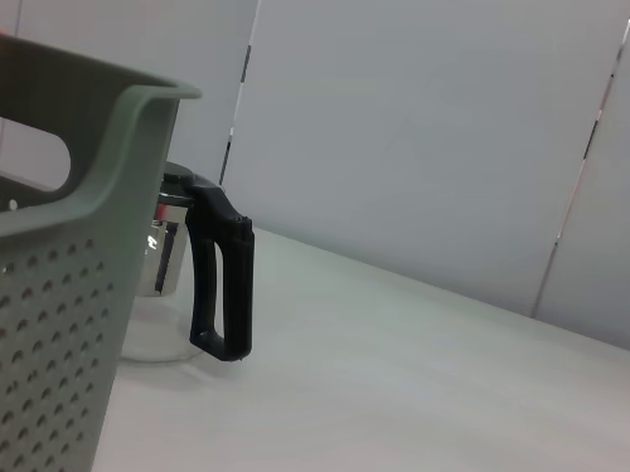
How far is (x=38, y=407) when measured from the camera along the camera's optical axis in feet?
0.827

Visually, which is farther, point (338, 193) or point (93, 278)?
point (338, 193)

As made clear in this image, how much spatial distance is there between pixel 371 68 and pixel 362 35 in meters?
0.036

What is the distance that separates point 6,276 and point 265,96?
689mm

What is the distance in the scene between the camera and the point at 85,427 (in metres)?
0.293

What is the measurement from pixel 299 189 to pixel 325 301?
215 millimetres

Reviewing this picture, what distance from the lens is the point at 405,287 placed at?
2.681ft

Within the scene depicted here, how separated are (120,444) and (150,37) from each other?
0.413 m

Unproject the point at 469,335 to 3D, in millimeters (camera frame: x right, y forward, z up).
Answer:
(143, 722, -92)

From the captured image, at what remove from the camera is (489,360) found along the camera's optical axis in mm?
672

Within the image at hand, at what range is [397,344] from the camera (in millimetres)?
649

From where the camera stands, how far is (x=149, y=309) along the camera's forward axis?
539 mm

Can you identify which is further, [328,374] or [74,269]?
[328,374]

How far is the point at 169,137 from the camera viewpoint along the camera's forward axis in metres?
0.284

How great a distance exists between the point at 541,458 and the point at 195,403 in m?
0.230

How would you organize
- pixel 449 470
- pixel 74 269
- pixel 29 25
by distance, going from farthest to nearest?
pixel 29 25, pixel 449 470, pixel 74 269

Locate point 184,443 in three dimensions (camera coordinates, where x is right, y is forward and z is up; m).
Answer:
(-0.071, 0.418, -0.113)

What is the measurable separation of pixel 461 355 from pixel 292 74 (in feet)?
1.248

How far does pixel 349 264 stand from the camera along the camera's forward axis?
85.2cm

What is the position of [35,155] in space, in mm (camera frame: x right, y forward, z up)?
(-217, 593, 63)

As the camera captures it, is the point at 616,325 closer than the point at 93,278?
No

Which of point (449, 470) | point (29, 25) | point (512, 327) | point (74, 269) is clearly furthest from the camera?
point (512, 327)

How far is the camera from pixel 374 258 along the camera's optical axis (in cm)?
88.4
